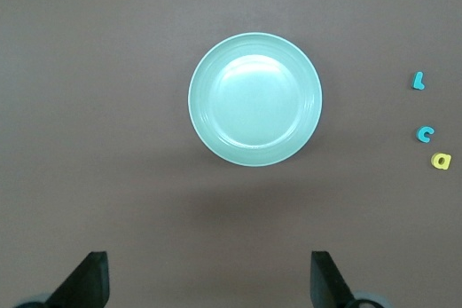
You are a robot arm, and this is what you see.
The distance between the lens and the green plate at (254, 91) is 0.52 metres.
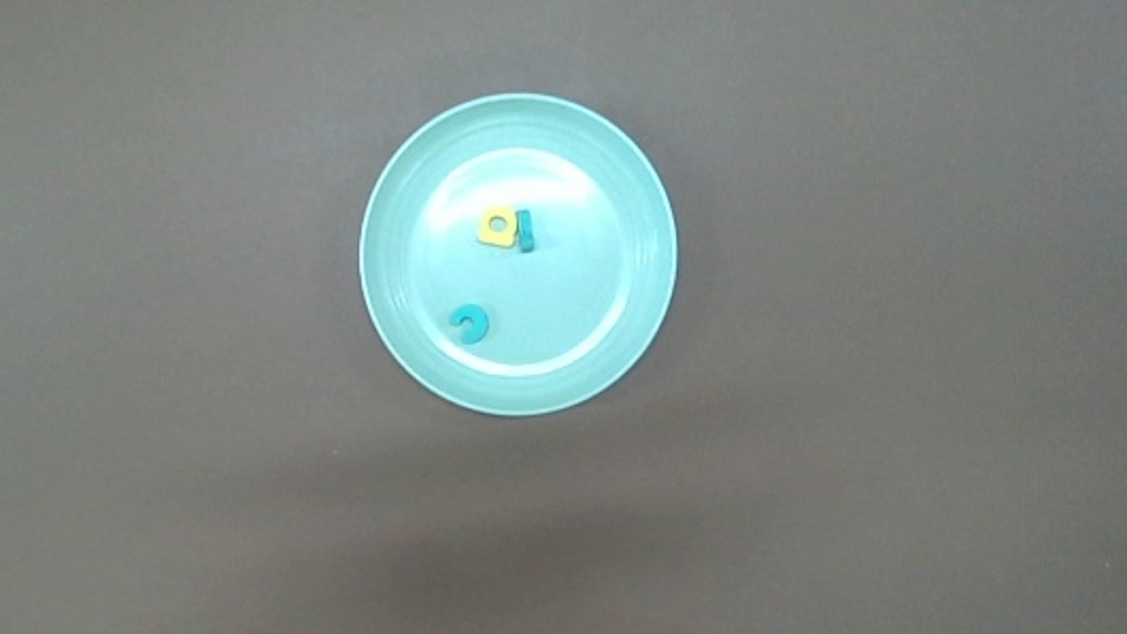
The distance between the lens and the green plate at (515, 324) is 0.54 metres.
